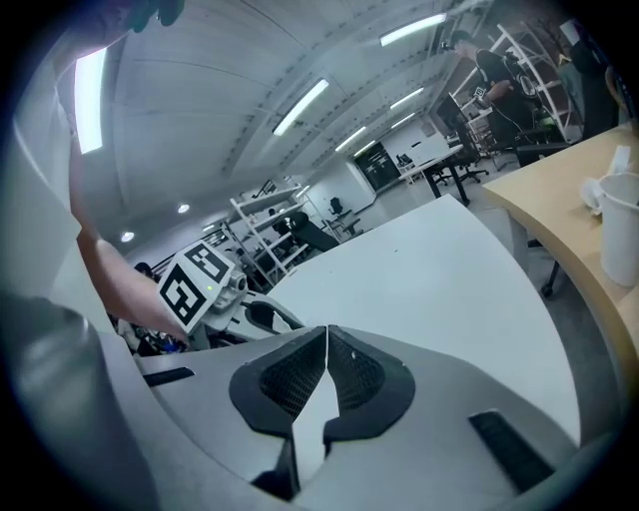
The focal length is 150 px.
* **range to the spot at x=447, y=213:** 28.2 centimeters.
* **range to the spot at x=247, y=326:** 16.0 centimeters.
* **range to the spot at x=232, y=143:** 200.4 centimeters.
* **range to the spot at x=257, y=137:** 226.3 centimeters.
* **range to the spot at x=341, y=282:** 33.5 centimeters.
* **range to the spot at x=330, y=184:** 493.0 centimeters.
